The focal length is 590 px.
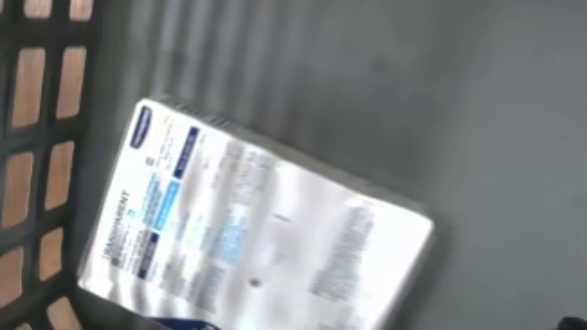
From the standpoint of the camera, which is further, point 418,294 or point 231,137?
point 418,294

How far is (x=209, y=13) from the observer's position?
215mm

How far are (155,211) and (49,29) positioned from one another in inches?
2.84

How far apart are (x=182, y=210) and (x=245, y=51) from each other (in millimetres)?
63

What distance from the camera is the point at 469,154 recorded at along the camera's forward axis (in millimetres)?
213

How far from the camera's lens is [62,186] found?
0.214 m

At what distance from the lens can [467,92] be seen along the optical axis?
0.209 m

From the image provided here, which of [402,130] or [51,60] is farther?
[402,130]

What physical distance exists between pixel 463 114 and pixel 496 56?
22mm

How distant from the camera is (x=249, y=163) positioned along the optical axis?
20.1cm

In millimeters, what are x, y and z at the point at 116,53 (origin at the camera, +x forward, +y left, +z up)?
(217, 68, 43)

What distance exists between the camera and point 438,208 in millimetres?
218

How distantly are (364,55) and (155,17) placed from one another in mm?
80

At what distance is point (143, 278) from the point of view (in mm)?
214

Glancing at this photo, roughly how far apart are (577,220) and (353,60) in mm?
96

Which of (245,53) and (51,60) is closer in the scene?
(51,60)

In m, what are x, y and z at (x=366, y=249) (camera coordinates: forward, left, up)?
(0.202, -0.024, -0.028)

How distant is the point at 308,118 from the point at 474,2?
0.069m

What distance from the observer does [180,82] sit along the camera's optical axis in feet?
0.726

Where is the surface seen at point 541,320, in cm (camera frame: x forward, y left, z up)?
(22.2, -9.0, -5.6)

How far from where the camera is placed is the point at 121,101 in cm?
22.1
